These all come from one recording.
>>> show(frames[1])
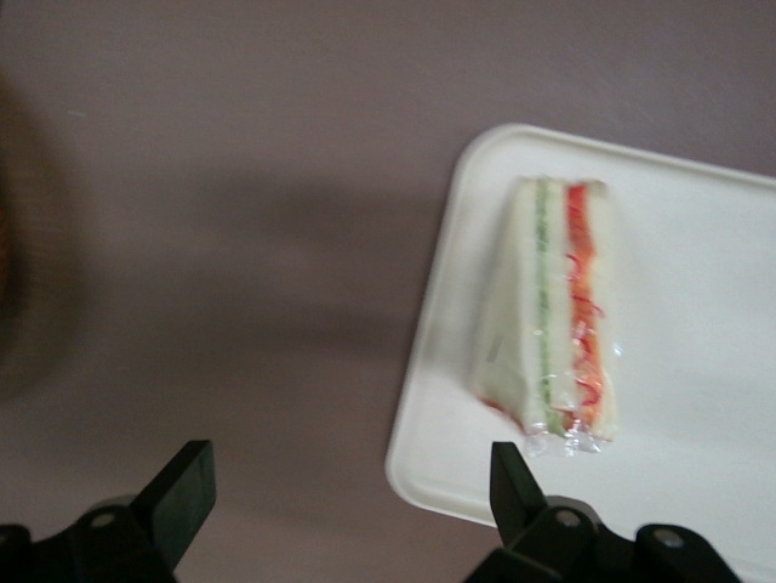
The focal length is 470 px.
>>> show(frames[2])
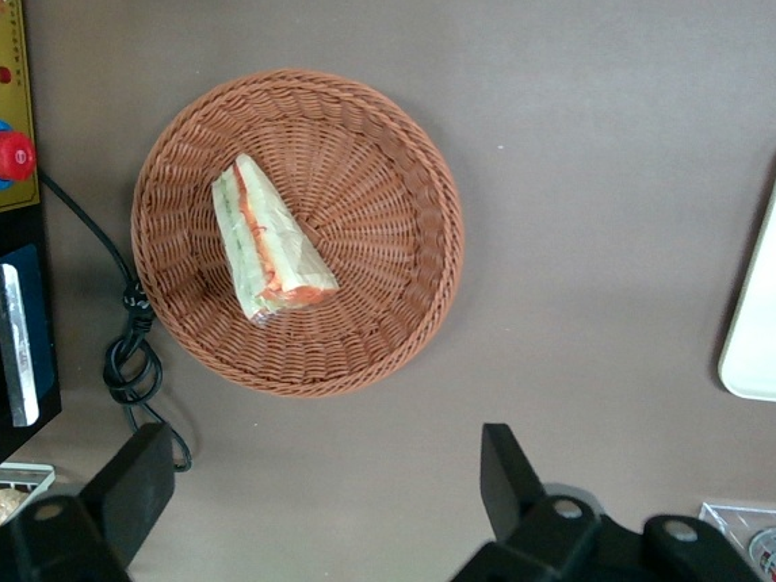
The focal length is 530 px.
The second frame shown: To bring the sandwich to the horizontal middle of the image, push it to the right.
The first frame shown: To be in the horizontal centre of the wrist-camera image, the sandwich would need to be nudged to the left.
